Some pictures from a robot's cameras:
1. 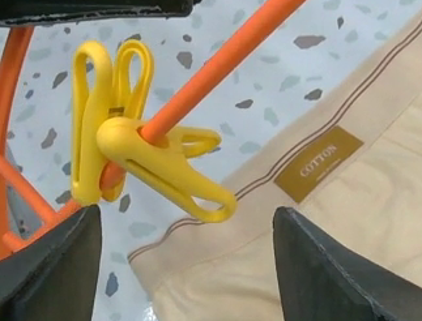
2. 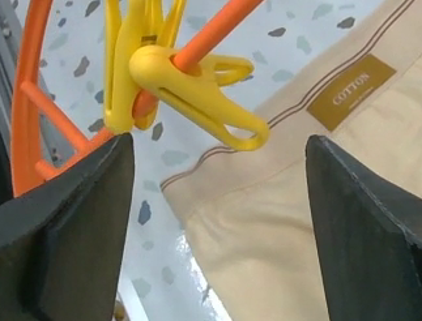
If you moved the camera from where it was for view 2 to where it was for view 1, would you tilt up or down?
up

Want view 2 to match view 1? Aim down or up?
up

